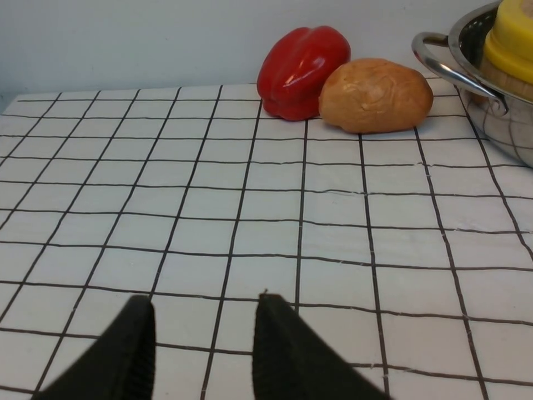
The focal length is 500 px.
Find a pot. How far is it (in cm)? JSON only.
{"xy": [506, 117], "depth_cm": 35.6}
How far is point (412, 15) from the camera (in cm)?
48.1
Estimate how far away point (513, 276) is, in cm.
29.7
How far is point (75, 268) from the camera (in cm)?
34.3
